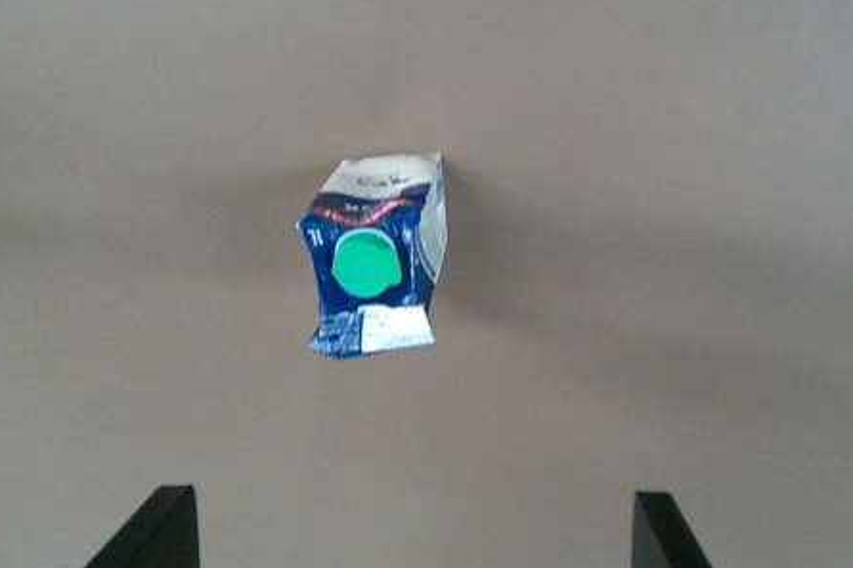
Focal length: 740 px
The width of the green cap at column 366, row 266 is 34 millimetres.
